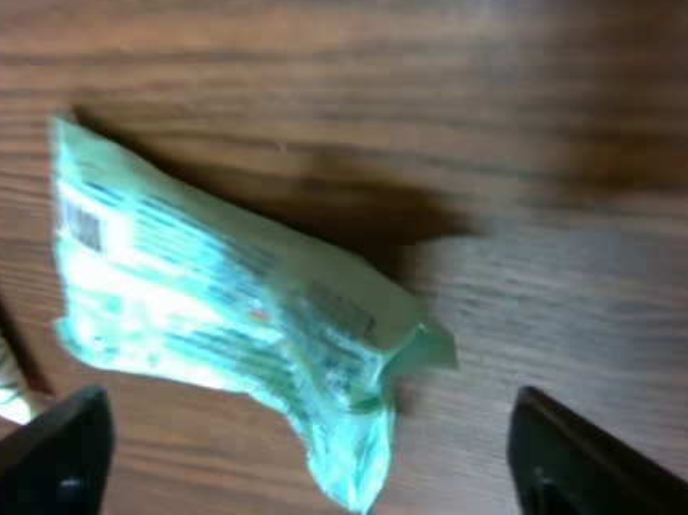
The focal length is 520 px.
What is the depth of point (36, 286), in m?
0.210
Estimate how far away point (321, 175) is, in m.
0.136
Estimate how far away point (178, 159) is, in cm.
15.2
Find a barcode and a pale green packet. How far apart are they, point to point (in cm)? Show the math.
Barcode: pixel (85, 227), depth ≈ 14.1 cm
Pale green packet: pixel (222, 304), depth ≈ 13.2 cm
Offset in the image plane ≈ 4.3 cm
Depth offset = 14.1 − 13.2 = 0.9 cm
Distance = √(offset in the image plane² + depth offset²) = √(4.3² + 0.9²) = 4.4 cm
